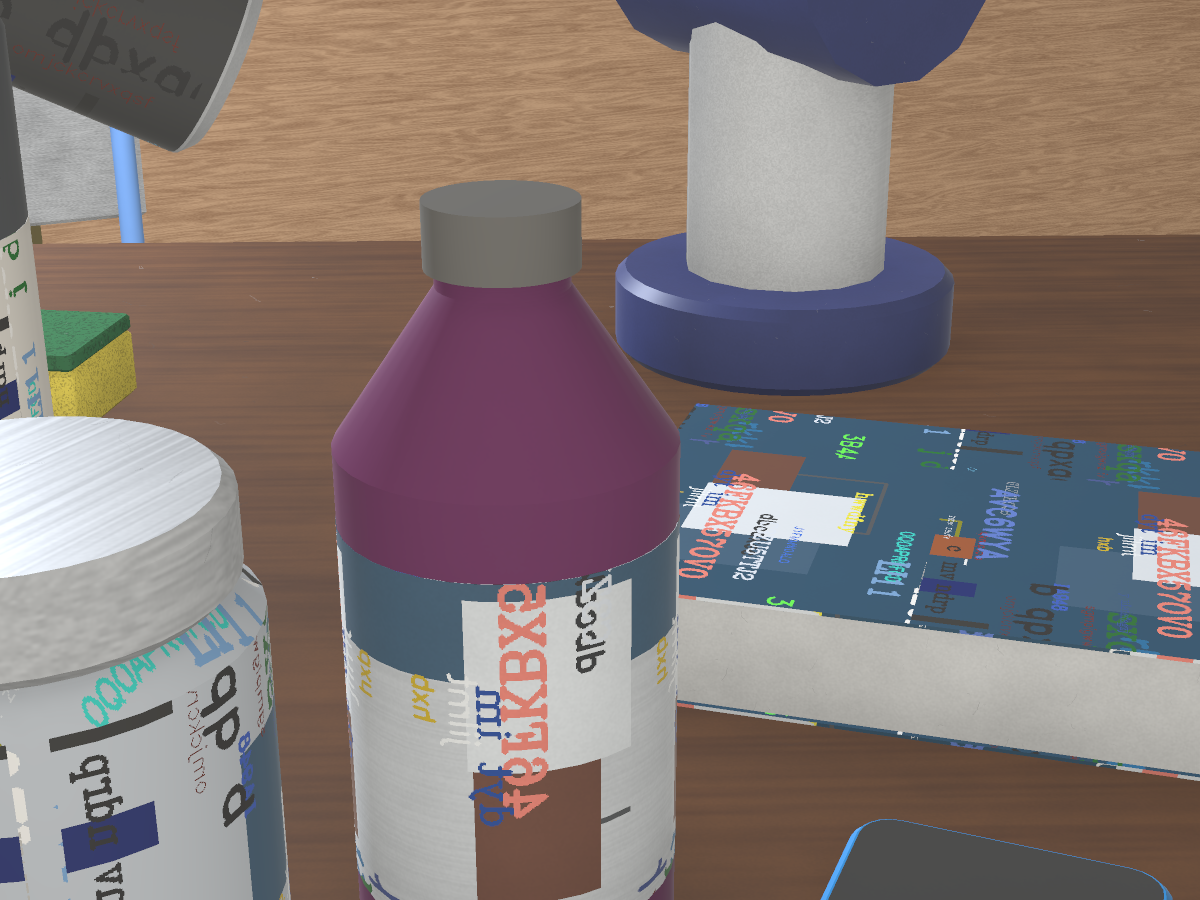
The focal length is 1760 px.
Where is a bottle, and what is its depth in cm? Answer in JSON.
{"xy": [509, 578], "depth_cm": 31.6}
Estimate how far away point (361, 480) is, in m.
0.322
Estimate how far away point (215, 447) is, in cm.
63.8
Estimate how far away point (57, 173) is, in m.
2.132
